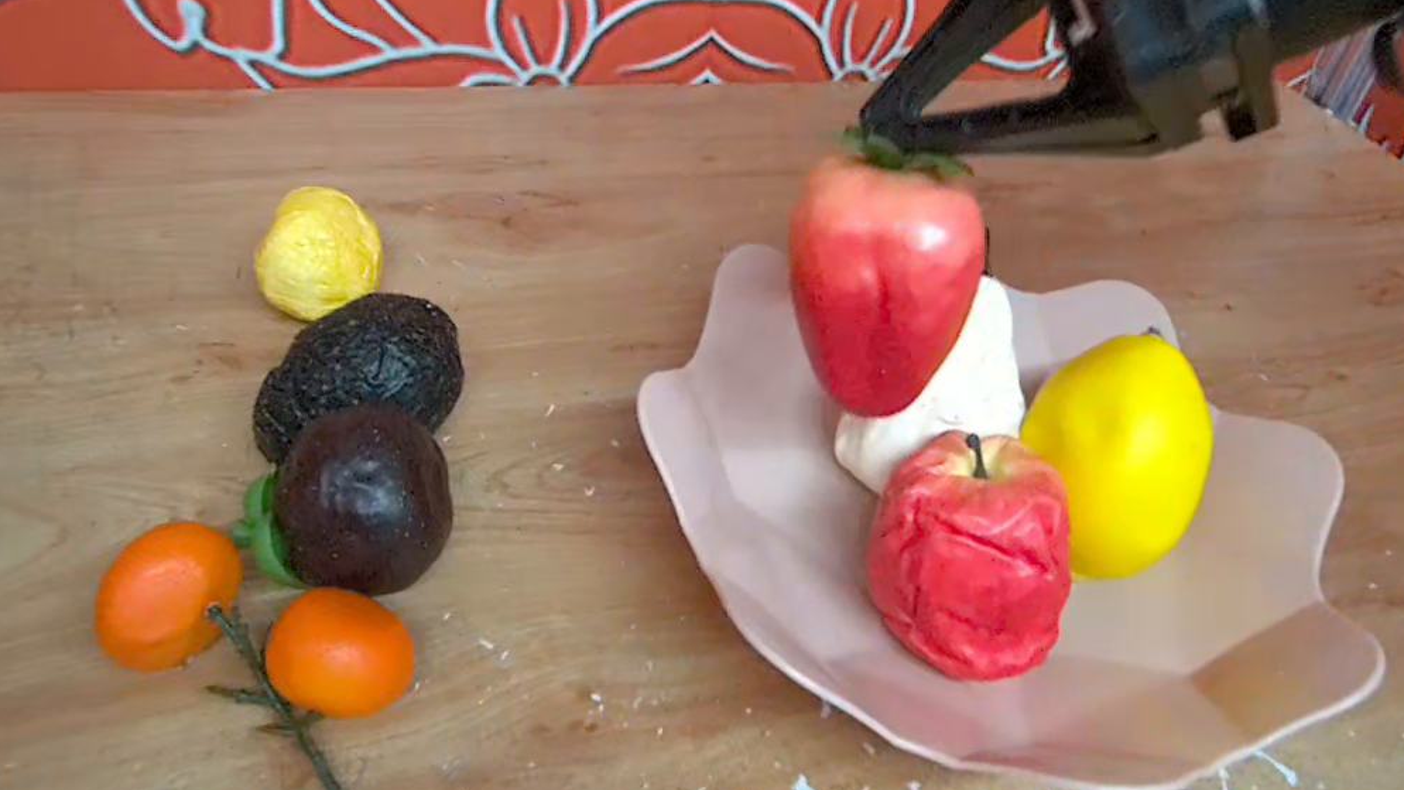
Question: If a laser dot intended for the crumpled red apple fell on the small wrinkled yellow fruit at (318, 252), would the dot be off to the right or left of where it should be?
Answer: left

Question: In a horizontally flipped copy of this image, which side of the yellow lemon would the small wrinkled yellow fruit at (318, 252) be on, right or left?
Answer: right

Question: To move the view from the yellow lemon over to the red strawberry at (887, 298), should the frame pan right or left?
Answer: left

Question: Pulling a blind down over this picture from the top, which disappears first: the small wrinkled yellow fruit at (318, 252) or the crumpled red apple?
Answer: the small wrinkled yellow fruit

